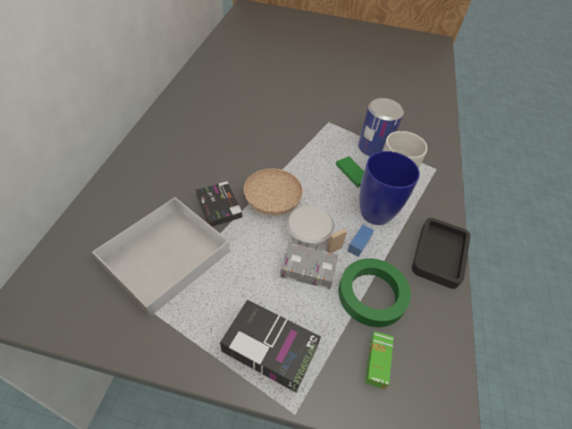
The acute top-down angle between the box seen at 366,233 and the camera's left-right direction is 57 degrees.
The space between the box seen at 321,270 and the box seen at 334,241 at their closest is 13 millimeters.
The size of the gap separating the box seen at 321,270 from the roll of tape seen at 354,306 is 13 millimeters.
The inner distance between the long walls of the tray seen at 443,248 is 68 millimeters.
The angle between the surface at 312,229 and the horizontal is 0 degrees.
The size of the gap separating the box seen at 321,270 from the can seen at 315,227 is 5 millimeters.
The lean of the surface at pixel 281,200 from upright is 89 degrees.
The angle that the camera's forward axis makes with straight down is 40 degrees.
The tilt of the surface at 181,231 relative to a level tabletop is 0 degrees.
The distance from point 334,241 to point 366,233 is 71 millimeters.
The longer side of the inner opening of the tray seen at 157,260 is 162 millimeters.
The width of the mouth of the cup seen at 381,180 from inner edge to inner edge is 87 millimeters.
